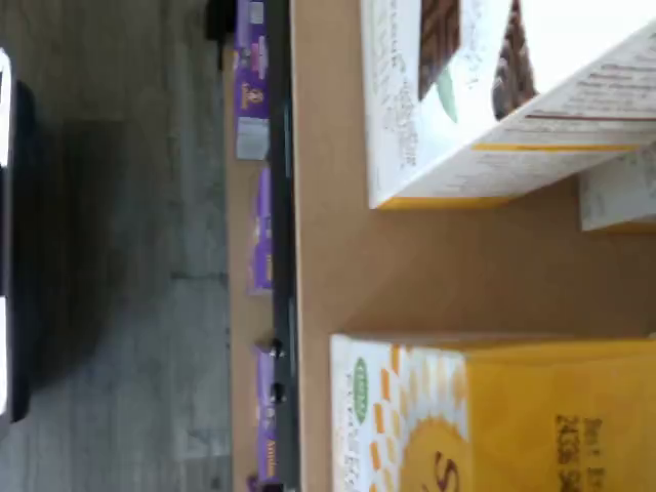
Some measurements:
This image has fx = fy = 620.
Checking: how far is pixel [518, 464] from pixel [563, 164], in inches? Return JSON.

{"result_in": 4.1}

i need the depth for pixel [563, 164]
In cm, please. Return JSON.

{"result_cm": 18.2}

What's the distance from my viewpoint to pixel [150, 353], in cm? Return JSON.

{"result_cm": 90.7}

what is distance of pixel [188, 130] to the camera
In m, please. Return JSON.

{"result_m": 0.955}

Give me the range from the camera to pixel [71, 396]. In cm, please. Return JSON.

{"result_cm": 87.9}

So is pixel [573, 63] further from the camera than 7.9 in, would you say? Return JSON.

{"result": false}

